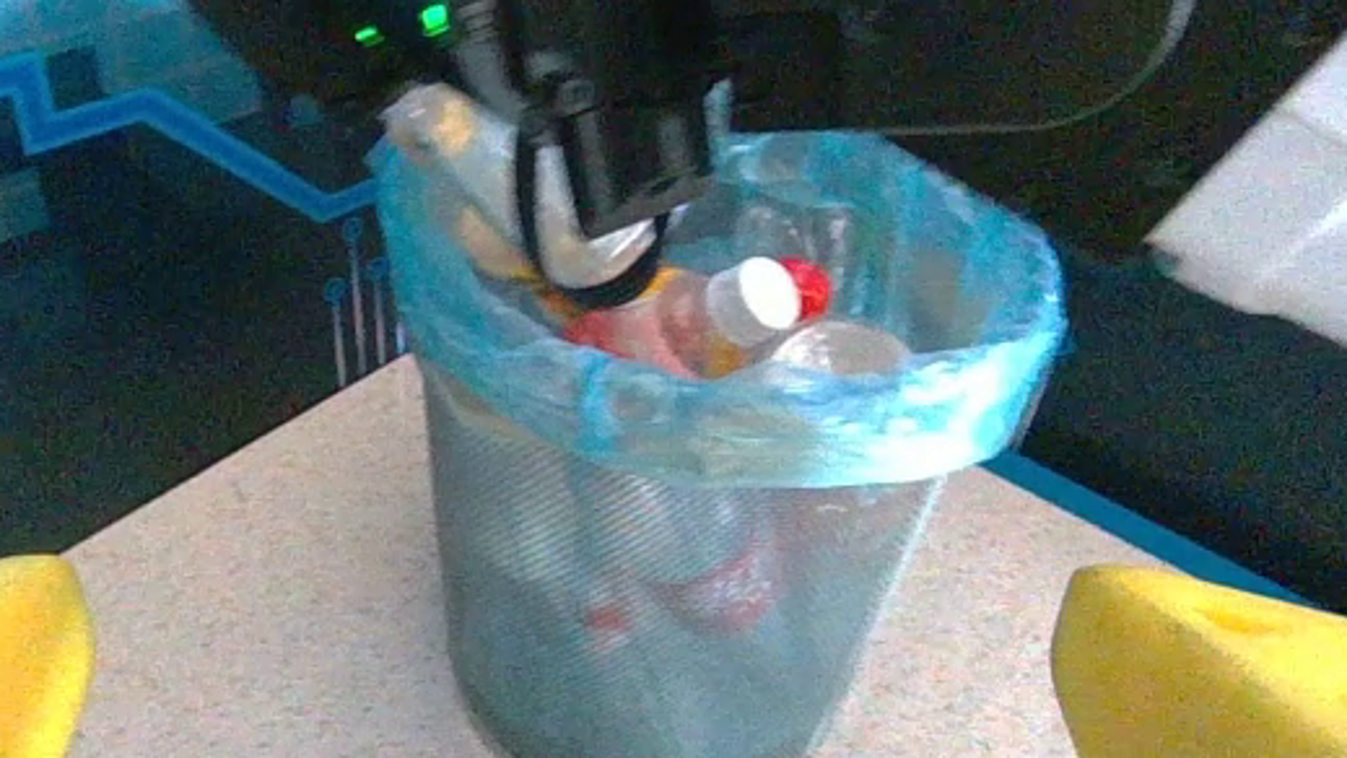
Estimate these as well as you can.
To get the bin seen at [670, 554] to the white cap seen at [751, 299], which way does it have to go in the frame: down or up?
up
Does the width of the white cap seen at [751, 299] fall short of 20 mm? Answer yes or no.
no
